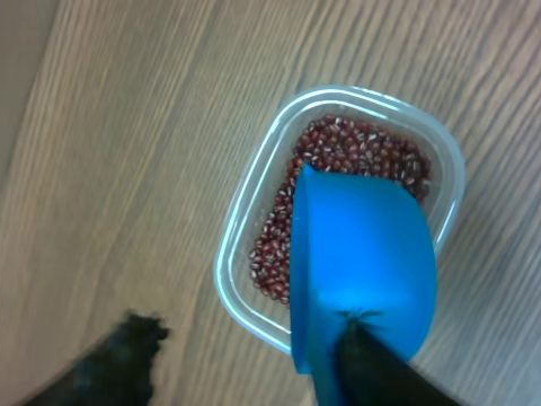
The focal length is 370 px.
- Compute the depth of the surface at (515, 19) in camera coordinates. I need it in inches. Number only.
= 9.7
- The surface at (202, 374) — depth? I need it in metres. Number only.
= 0.319
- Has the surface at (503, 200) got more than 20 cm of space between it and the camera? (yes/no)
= Yes.
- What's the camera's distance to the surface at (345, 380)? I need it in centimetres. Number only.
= 8.4
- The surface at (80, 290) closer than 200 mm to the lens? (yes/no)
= No.
